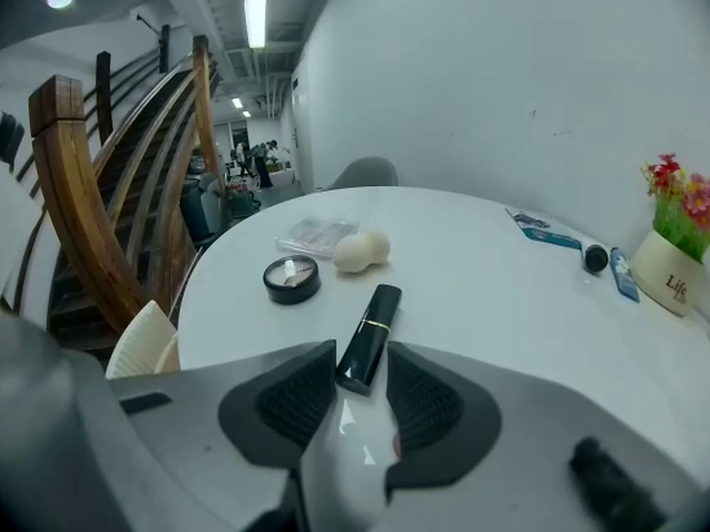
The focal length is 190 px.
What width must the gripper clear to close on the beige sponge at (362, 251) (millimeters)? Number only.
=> 34
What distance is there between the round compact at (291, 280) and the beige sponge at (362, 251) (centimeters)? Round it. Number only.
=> 7
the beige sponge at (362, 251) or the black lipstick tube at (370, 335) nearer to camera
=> black lipstick tube
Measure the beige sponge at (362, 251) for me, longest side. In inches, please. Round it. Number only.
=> 2
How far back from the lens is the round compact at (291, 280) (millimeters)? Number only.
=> 158
